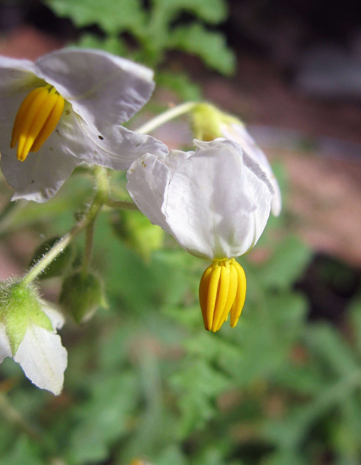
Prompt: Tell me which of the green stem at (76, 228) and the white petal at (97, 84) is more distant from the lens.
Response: The green stem

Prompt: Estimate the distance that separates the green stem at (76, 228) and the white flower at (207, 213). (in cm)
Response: 2.4 centimetres

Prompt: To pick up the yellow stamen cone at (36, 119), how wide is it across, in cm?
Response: 0.5 centimetres

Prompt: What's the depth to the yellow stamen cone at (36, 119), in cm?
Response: 9.1 centimetres

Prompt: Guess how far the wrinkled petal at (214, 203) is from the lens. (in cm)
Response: 8.9 centimetres

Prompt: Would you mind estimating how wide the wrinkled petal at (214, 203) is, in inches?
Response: 0.5 inches

